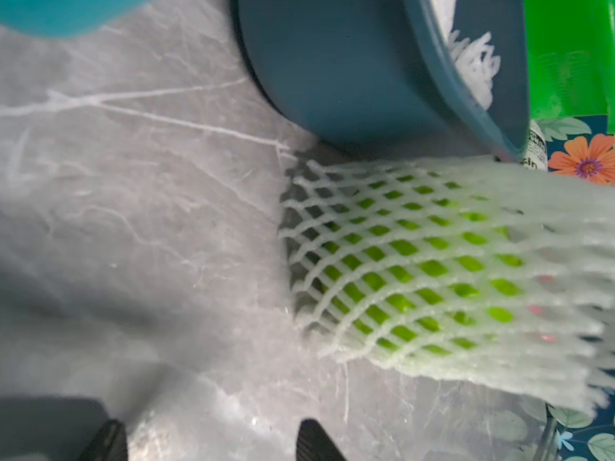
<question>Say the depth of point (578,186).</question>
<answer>around 13.3 centimeters</answer>
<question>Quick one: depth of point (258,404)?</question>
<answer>around 13.0 centimeters</answer>
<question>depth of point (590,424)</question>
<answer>around 67.6 centimeters</answer>
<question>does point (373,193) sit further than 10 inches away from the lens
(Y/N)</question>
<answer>N</answer>
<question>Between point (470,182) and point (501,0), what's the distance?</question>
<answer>around 14.4 centimeters</answer>
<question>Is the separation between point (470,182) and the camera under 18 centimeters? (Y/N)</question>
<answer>Y</answer>
